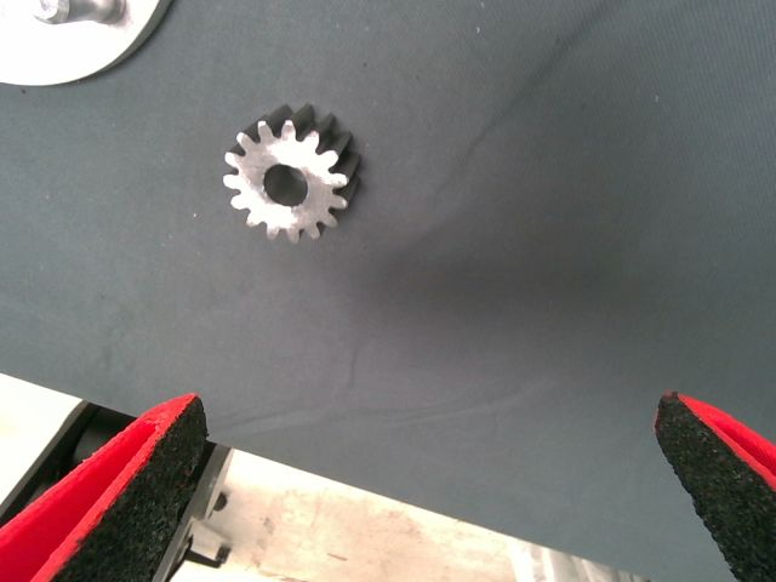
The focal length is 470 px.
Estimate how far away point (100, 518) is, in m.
0.062
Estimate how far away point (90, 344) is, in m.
0.235
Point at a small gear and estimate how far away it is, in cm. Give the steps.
Position in the image: (295, 166)
Edge pixels: (236, 139), (347, 204)
Size in pixels = √((347 − 236)² + (204 − 139)²) = 129 px
True size ≈ 4.0 cm
Depth = focal length × true size / size in pixels = 470 × 4.0 / 129 = 14.6 cm
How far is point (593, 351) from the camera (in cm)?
20.9
